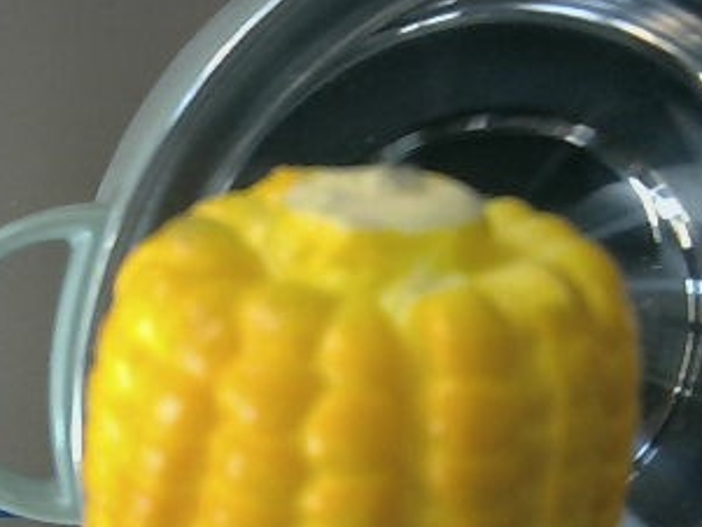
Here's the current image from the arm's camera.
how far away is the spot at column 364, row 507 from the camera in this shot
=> about 9.9 centimeters
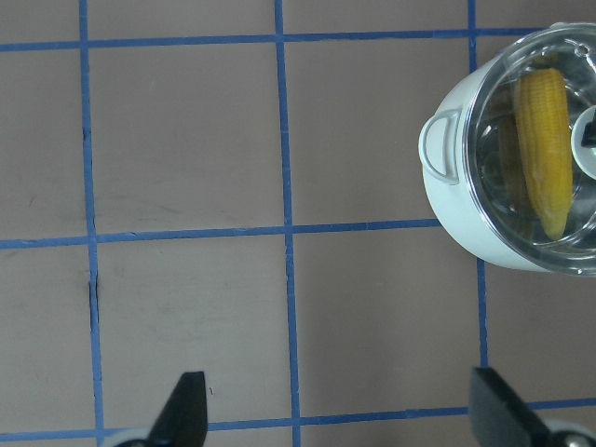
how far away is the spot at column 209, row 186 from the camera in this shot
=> about 53.2 centimeters
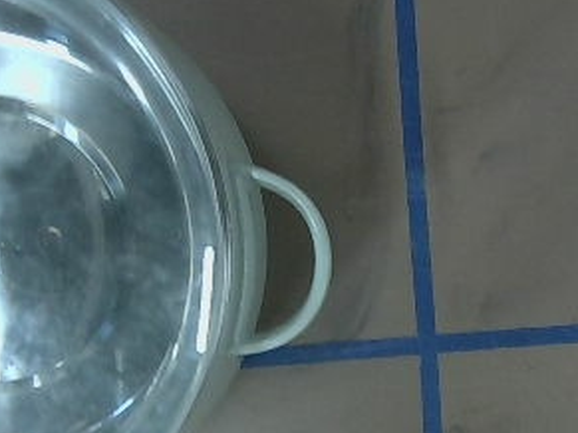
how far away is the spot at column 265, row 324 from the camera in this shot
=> about 47.9 centimeters
